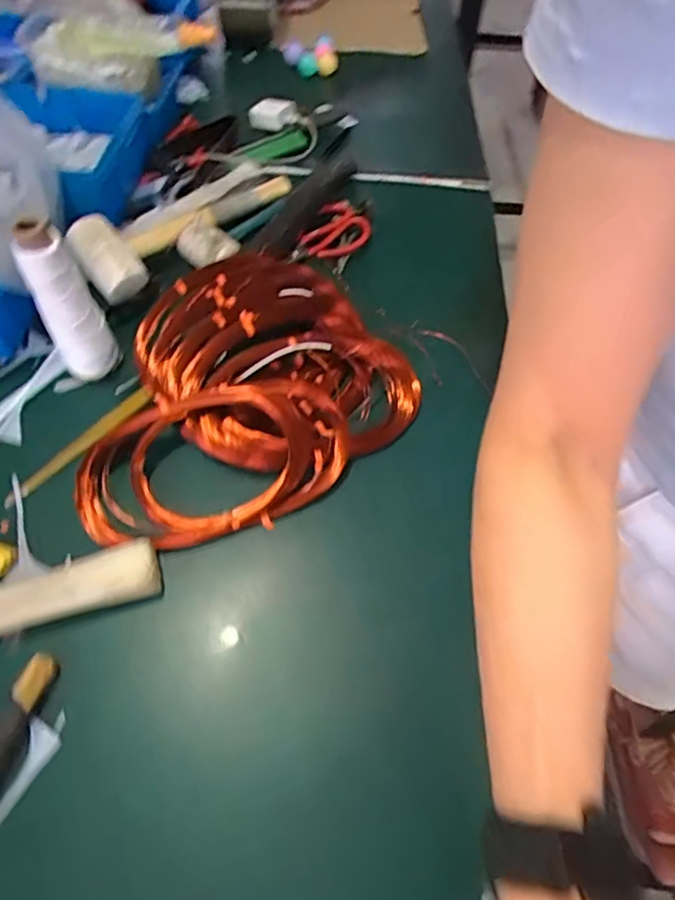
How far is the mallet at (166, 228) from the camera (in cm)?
69.4
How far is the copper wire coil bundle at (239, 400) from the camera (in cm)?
56.4
